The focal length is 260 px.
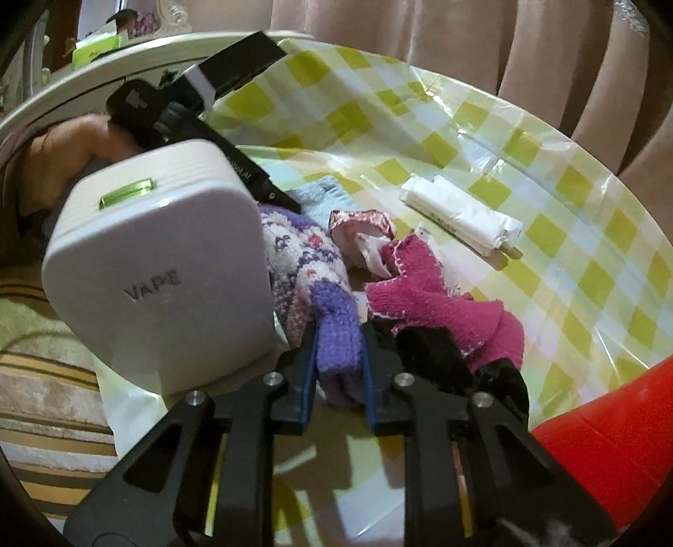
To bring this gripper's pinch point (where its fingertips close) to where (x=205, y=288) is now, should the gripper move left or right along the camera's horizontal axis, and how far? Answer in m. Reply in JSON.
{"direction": "left", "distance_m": 0.045}

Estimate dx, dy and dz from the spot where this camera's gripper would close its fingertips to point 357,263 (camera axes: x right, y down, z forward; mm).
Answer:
(12, -36, 55)

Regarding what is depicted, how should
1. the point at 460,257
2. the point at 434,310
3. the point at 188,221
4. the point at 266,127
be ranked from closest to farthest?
the point at 188,221 < the point at 434,310 < the point at 460,257 < the point at 266,127

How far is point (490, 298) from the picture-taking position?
21.3cm

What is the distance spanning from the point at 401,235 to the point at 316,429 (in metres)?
0.194

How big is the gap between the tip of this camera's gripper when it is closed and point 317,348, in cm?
2.7

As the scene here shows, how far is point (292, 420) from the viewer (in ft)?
0.211

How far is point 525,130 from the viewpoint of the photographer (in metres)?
0.312

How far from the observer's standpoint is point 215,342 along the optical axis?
9.9 cm

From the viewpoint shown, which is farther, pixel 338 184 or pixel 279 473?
pixel 338 184

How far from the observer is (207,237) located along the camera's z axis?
6.7 cm

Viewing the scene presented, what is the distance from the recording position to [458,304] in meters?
0.155

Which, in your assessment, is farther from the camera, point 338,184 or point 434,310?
point 338,184

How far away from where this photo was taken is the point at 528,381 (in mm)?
152

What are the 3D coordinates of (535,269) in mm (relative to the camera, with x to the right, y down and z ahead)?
(248, 9, 262)

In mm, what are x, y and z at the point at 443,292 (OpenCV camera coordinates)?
(69, 20, 162)

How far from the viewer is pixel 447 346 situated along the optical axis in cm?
11.9

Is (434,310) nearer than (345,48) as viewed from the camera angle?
Yes

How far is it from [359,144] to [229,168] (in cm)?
34.0

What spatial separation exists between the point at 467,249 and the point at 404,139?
215 mm

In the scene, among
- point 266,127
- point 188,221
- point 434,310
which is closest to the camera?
point 188,221

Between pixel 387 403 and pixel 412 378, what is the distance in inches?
0.50

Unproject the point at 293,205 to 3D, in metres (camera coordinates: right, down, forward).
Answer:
(-0.039, -0.047, 0.213)

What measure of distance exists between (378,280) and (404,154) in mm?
278

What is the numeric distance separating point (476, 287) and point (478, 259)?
45 mm

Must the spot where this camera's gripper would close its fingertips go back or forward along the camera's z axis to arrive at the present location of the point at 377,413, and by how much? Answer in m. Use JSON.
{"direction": "back", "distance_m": 0.062}

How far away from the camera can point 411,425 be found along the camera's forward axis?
62 millimetres
